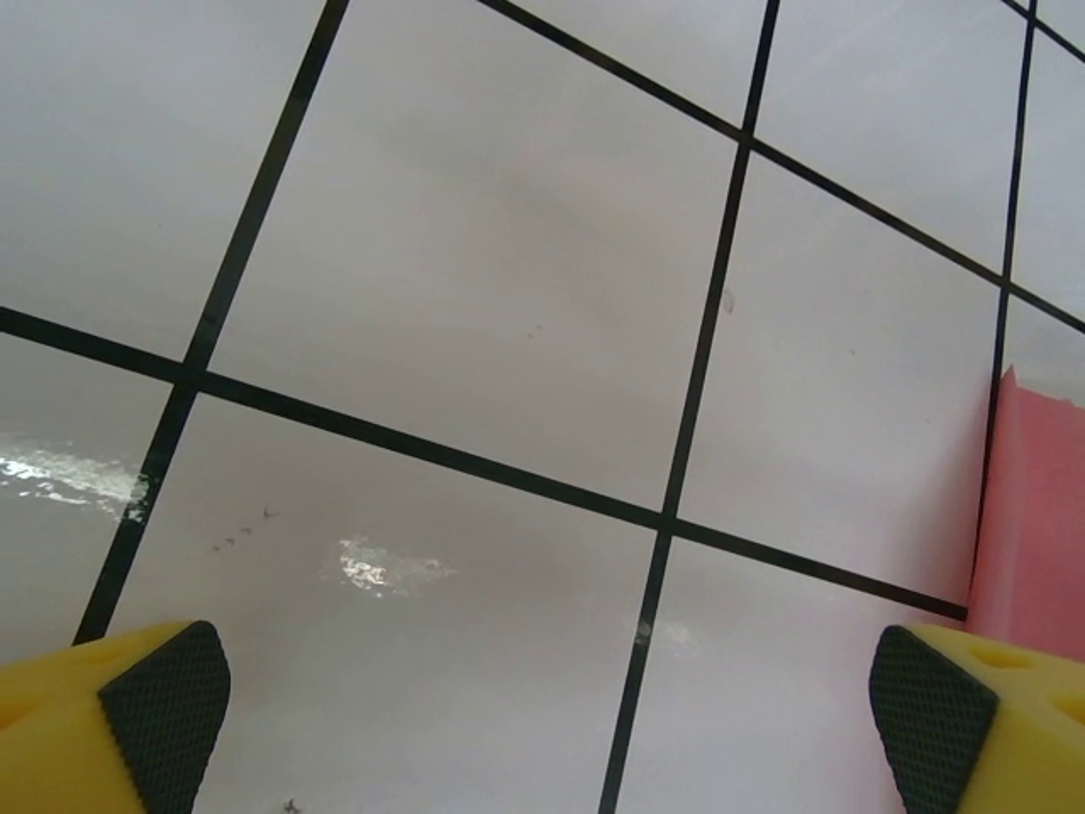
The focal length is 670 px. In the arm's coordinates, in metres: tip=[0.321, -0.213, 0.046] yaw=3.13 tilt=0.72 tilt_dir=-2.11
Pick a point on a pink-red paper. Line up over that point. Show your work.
Pink-red paper: pixel (1026, 601)
Where the gripper would land: (466, 616)
Offset right in the picture ≈ 0.164 m
Offset up in the picture ≈ -0.005 m (measured parallel to the ground, though from here the point appears above the landing spot)
Picture right, in the arm's axes = (cos(yaw), sin(yaw)) = (cos(3.13), sin(3.13)) = (-1.000, 0.012)
Picture up, in the arm's axes = (-sin(yaw), cos(yaw)) = (-0.012, -1.000)
Move = offset right * picture right + offset up * picture up = 0.164 * (-1.000, 0.012) + (-0.005) * (-0.012, -1.000) = (-0.164, 0.007) m
Target = tip + move = (0.321, -0.213) + (-0.164, 0.007) = (0.157, -0.206) m
Distance to move = sqrt((-0.164)^2 + 0.007^2) = 0.164 m
Lined up to begin with (within 0.02 m)? 0.164 >= 0.02, so no
